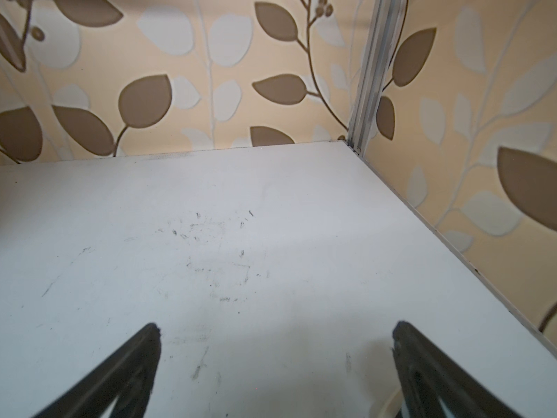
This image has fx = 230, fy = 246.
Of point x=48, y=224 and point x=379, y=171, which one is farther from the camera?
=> point x=379, y=171
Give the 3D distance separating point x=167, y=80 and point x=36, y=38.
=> 0.178m
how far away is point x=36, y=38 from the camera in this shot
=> 0.332m
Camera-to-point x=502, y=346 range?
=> 0.204m
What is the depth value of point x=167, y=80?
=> 0.397m
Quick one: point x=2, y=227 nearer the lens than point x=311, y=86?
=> yes
